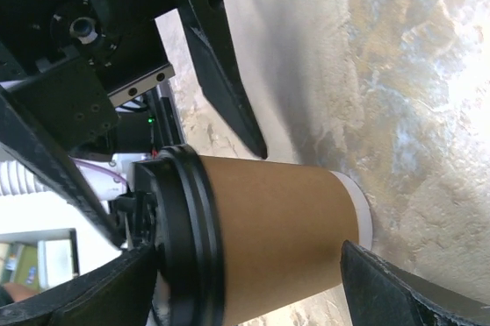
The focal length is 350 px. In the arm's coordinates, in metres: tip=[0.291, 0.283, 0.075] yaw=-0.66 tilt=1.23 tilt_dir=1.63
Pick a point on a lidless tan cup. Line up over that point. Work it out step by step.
Lidless tan cup: at (251, 233)
Where the gripper would land: (357, 237)
Offset right in the image ≈ 0.015 m, after correcting for the viewing angle (in raw pixels, the point is left of the landing spot)
Offset up in the image ≈ 0.009 m
Image right, in the arm's axes = (cos(yaw), sin(yaw)) = (cos(-0.66), sin(-0.66)) = (0.790, -0.613)
Image up, in the arm's axes = (-sin(yaw), cos(yaw)) = (0.613, 0.790)
Move = offset right × image right + offset up × image up = 0.015 × (0.790, -0.613) + 0.009 × (0.613, 0.790) = (0.017, -0.002) m
Goal = tip + move = (0.291, 0.283) + (0.017, -0.002) = (0.308, 0.281) m
Distance to move = √(0.017² + (-0.002)²) = 0.017 m
Already lined up (within 0.02 m)? 0.017 < 0.02, so yes
